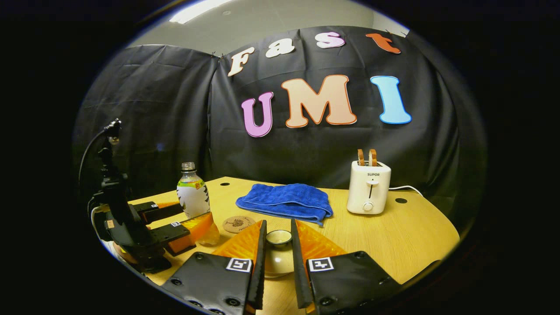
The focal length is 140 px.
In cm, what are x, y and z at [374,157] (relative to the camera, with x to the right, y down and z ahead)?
(30.4, -1.4, 38.3)

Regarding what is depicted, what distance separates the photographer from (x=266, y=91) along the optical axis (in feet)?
2.500

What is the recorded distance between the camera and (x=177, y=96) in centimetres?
81.3

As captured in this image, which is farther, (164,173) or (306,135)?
(164,173)

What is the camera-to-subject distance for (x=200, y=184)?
0.216 metres

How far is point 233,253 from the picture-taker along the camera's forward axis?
0.228 ft

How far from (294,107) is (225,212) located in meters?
0.646

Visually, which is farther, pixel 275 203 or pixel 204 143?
pixel 204 143

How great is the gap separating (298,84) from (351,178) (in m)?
0.611

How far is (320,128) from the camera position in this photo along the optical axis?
2.136 ft

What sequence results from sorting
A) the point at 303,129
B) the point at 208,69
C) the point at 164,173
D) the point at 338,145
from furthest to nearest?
the point at 208,69, the point at 164,173, the point at 303,129, the point at 338,145

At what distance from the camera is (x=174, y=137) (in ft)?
2.835

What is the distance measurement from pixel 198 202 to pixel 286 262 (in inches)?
7.76

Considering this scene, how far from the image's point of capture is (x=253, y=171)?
2.971ft

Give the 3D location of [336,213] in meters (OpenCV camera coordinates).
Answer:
(0.174, 0.189, 0.393)

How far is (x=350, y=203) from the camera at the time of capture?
374 mm

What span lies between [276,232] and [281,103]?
755 millimetres

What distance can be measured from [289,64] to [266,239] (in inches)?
36.77

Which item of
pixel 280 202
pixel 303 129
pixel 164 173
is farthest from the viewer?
pixel 164 173

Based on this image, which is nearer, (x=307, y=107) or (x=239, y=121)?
(x=307, y=107)

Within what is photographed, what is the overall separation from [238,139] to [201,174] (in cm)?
54.0

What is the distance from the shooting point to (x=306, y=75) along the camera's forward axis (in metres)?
0.623

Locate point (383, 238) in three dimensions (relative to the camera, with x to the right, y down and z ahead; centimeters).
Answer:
(24.3, 21.0, 21.5)
